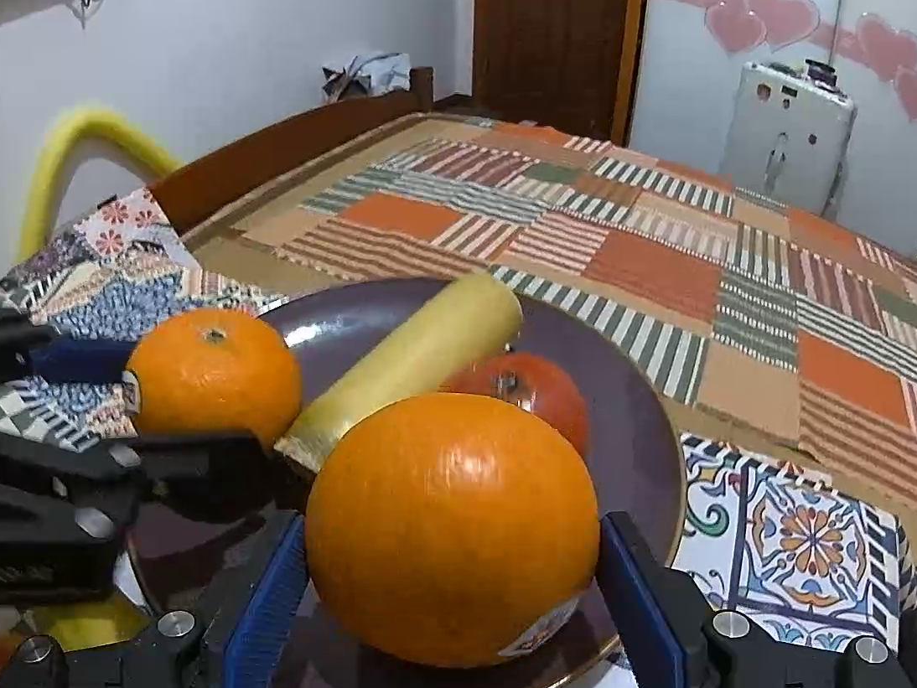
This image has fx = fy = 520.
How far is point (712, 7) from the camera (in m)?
1.24
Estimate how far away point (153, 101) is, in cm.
106.4
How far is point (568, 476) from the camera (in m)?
0.10
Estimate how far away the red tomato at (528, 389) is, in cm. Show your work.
Actual size ≈ 3.9 cm
Opposite edges: (475, 364), (590, 419)
Apparent size = √((590 − 475)² + (419 − 364)²) = 127 px
Depth = focal length × actual size ÷ apparent size = 520 × 3.9 ÷ 127 = 16.0 cm
